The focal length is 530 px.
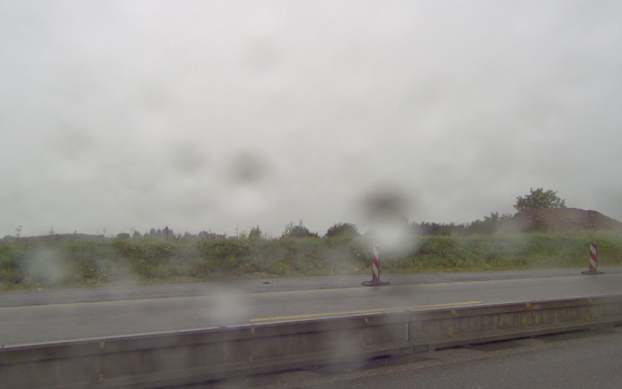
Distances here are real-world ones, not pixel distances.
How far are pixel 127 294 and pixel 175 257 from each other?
9.15 m

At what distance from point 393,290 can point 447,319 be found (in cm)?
627

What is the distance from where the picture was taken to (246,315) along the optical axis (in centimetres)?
889

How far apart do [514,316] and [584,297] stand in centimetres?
155

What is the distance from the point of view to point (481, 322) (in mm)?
7406

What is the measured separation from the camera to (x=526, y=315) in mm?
7868

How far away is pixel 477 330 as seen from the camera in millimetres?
7311

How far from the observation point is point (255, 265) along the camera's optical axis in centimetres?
2223

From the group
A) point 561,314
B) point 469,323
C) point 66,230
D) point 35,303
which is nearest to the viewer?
point 469,323

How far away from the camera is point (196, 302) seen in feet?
33.8

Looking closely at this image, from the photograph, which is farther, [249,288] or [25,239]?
[25,239]

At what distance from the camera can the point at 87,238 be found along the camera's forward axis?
2043 centimetres

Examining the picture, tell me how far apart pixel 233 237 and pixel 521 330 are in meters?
17.3

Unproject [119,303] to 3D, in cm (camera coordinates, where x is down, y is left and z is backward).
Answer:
(205, 377, -1006)

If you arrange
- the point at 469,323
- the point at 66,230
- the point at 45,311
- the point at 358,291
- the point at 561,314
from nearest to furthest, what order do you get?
the point at 469,323, the point at 561,314, the point at 45,311, the point at 358,291, the point at 66,230

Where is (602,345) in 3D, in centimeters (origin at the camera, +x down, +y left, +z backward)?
(194, -384, -730)

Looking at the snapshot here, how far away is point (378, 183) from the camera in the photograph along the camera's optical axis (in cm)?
1593

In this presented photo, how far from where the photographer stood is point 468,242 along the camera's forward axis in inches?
1221

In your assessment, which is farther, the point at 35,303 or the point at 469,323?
the point at 35,303

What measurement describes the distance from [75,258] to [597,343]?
1686 cm

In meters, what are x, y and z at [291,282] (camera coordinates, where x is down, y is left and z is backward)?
(2.36, 0.59, -14.73)

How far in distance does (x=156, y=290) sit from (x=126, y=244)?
8.68 metres

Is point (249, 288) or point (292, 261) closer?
point (249, 288)
